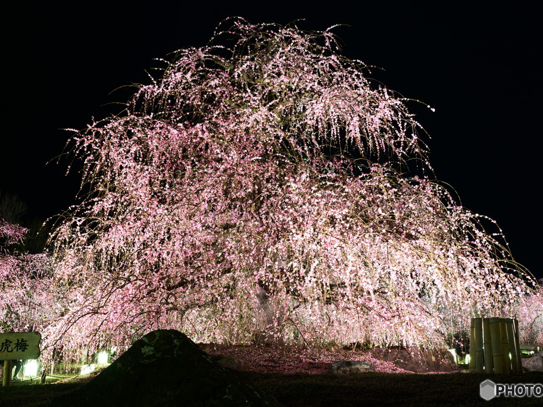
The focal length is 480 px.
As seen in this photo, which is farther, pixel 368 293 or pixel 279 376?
pixel 368 293

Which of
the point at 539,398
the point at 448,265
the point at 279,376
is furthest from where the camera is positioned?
the point at 448,265

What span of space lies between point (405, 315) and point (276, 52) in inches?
197

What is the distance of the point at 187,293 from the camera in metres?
7.08

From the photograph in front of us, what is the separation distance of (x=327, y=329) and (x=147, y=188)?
3.59m

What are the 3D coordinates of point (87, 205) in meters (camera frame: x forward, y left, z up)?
(7.95, 3.04, -0.03)

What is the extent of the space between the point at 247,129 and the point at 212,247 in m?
2.31

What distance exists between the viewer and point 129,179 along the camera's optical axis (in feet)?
25.5

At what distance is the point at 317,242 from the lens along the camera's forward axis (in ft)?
21.5

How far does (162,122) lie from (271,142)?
190 centimetres

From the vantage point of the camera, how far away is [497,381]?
463 cm

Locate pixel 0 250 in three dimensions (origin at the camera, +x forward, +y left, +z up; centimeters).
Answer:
(1539, 864, -151)

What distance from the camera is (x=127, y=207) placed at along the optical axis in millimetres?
7922

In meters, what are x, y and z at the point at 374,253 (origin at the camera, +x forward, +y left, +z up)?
(7.13, -1.54, -0.75)

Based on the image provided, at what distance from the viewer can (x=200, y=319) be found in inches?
335

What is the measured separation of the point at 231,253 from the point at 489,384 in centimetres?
382

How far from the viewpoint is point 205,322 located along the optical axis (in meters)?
8.10

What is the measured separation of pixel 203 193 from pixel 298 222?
157cm

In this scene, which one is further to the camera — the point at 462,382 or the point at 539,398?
the point at 462,382

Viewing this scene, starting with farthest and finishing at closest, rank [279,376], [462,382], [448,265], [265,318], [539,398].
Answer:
[265,318], [448,265], [279,376], [462,382], [539,398]

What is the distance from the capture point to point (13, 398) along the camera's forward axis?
503 centimetres

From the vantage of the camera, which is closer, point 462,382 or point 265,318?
point 462,382

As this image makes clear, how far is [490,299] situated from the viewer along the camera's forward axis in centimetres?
696
